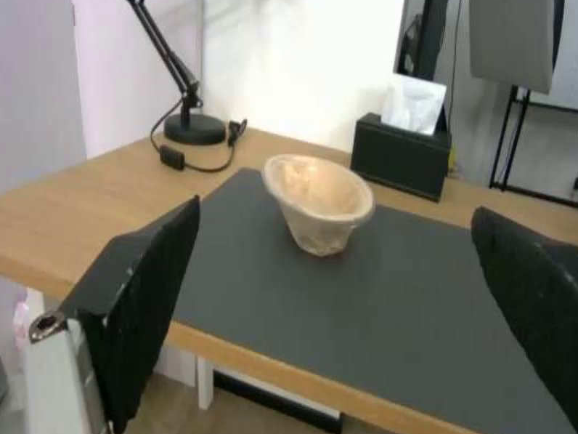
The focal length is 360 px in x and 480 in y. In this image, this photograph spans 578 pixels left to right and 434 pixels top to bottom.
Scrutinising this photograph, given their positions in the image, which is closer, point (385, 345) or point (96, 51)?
point (385, 345)

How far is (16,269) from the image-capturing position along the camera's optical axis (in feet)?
1.41

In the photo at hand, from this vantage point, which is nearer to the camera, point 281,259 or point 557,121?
point 281,259

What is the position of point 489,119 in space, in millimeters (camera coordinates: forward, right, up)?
(2889, 1701, 619)

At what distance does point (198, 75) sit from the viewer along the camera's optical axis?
1.00m

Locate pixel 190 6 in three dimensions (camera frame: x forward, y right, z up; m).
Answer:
(0.950, -0.261, 0.419)

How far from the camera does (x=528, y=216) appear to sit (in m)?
0.74

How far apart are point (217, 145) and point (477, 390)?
667mm

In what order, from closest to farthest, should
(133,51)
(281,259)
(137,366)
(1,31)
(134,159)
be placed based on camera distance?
(137,366) < (281,259) < (134,159) < (1,31) < (133,51)

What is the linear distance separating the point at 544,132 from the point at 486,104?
1.531 feet

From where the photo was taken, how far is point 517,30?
1684 mm

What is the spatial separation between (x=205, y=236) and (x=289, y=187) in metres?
0.14

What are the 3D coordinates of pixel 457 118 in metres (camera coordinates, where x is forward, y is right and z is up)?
(2.979, 1.458, 0.639)

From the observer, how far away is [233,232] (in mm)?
521

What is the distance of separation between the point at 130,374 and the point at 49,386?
25 millimetres

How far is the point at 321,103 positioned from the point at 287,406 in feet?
2.71

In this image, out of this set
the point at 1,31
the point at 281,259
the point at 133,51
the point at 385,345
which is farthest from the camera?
the point at 133,51

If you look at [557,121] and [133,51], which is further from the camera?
[557,121]

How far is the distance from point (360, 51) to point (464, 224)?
0.42 metres

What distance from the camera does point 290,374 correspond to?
338 millimetres

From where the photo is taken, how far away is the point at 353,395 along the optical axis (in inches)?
12.64

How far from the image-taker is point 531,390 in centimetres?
34.5

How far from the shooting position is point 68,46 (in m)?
1.05
